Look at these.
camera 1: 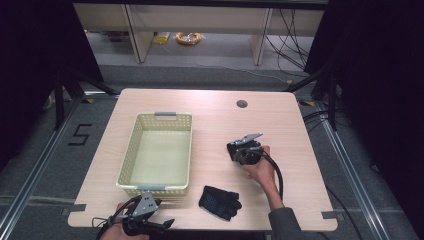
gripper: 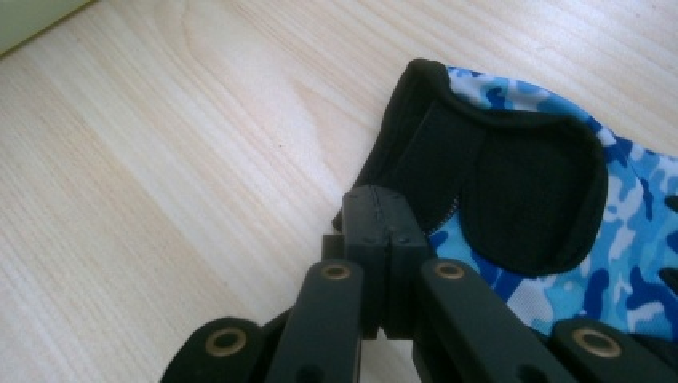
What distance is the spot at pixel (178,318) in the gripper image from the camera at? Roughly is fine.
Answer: 11 cm
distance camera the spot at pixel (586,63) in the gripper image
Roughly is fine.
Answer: 15 cm
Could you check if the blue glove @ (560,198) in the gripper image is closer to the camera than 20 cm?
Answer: yes
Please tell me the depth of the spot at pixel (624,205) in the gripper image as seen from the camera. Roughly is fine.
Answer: 10 cm
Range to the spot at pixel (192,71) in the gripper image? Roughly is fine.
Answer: 15 cm
